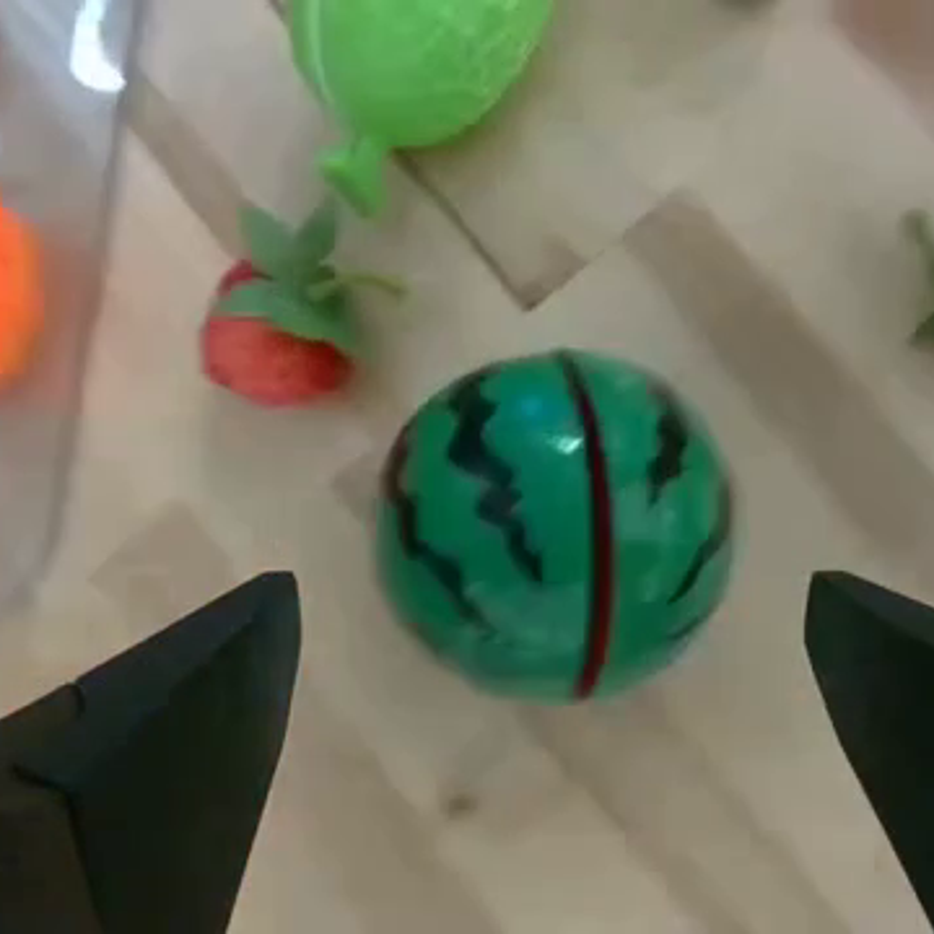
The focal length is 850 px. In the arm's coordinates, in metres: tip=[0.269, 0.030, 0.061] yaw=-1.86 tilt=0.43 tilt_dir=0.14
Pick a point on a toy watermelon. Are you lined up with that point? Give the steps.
Toy watermelon: at (556, 483)
Where the gripper would land: (588, 588)
Offset right in the image ~ -0.005 m
Offset up in the image ~ 0.015 m
Image right, in the arm's axes = (cos(yaw), sin(yaw)) = (cos(-1.86), sin(-1.86)) = (-0.285, -0.958)
Image up, in the arm's axes = (-sin(yaw), cos(yaw)) = (0.958, -0.285)
Move = offset right * image right + offset up * image up = -0.005 * (-0.285, -0.958) + 0.015 * (0.958, -0.285) = (0.016, 0.001) m
Target = tip + move = (0.269, 0.030) + (0.016, 0.001) = (0.285, 0.031) m
Length of the move = sqrt(0.016**2 + 0.001**2) = 0.016 m
Lined up (within 0.02 m)? 0.016 < 0.02, so yes
